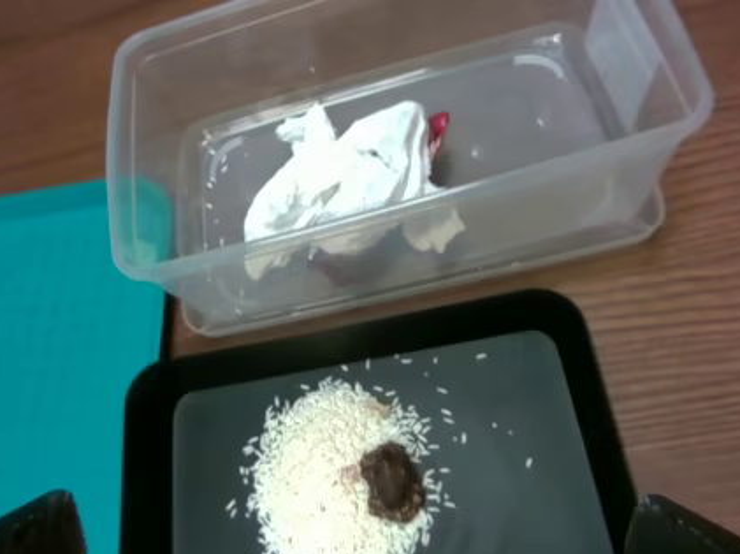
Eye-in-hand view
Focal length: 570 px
1. How much approach distance remains between the fingertips and the black tray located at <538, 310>?
Around 232 mm.
2. does the tool need to go right to center on the black tray
True or false?
True.
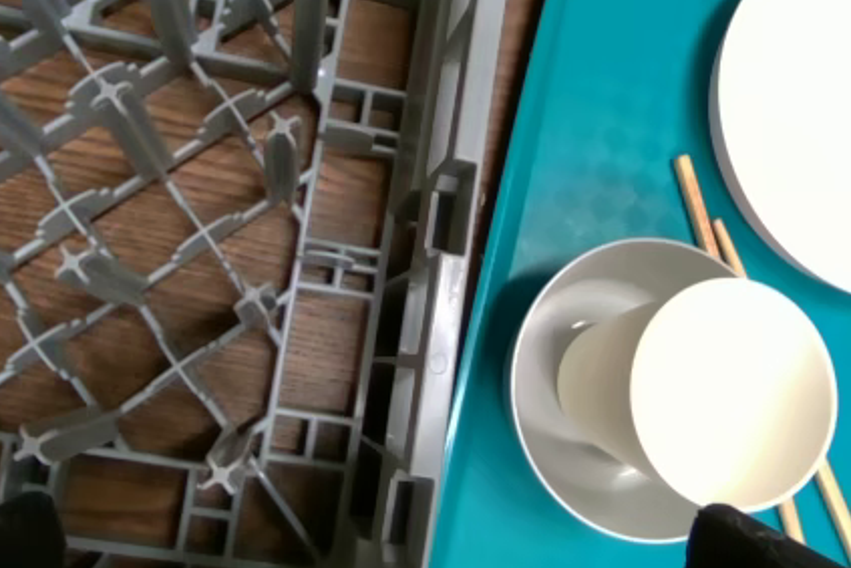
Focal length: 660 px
3. How much approach distance remains between the fingertips and the cup?
Around 111 mm.
4. does the tool need to go right to center on the chopstick located at <829, 498>
True or false?
True.
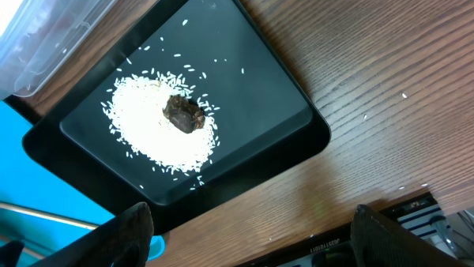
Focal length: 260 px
5. How much approach distance remains between the fingertips and the black tray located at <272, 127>?
Around 184 mm.
6. does the tool need to go right to center on the black tray
True or false?
True.
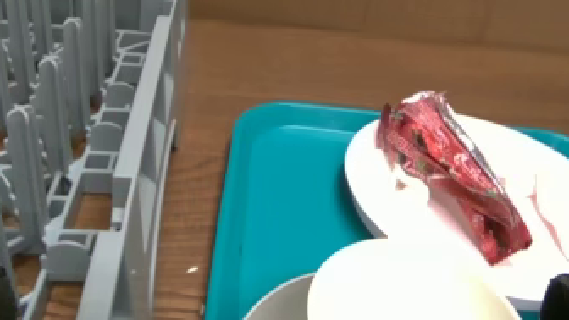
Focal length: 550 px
7. How much approach distance remains between the fingertips and the teal tray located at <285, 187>?
Around 242 mm.
